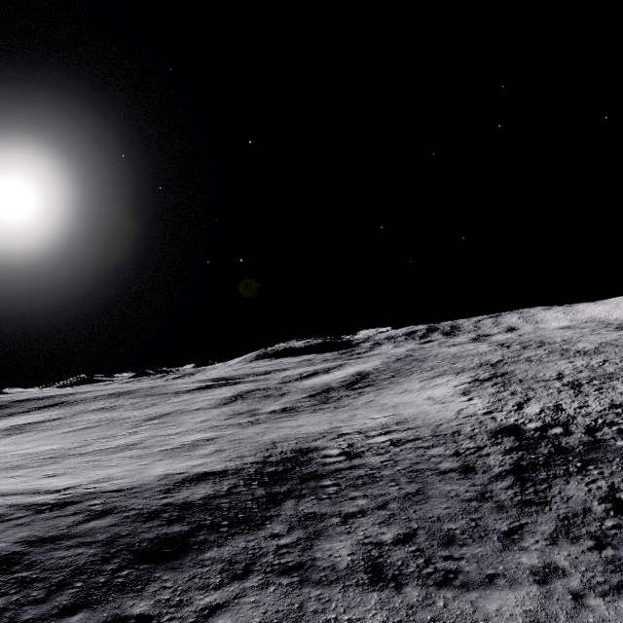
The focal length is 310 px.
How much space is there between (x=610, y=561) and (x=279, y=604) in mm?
8964

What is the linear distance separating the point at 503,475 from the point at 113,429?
1348 inches

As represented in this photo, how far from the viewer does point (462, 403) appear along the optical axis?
27109mm

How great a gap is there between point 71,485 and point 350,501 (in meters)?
13.5

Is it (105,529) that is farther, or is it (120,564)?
(105,529)

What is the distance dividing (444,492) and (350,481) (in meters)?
4.00

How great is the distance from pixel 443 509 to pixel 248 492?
8.01 meters

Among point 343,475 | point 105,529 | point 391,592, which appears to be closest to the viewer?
point 391,592

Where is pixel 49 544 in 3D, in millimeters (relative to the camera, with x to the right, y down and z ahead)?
(-8310, 7385, 9867)

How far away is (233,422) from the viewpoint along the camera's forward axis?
94.8 ft

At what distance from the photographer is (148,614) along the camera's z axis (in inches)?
285

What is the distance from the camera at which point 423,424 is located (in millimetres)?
22406

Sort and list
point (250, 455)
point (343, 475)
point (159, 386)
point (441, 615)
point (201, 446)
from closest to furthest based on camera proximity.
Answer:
point (441, 615) → point (343, 475) → point (250, 455) → point (201, 446) → point (159, 386)

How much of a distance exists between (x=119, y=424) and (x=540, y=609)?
38.7 metres

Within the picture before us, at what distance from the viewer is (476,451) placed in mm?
16719

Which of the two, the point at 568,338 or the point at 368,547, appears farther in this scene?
the point at 568,338

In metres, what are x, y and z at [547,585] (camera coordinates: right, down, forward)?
(5.96, 6.92, 7.86)

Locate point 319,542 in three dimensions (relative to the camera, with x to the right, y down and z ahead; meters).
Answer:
(0.26, 7.39, 9.95)

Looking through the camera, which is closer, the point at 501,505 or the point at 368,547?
the point at 368,547

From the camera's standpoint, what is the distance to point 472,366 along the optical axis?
44625 millimetres

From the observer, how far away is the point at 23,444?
2853 centimetres

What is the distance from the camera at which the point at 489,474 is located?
1402cm

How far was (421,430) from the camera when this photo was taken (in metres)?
21.1
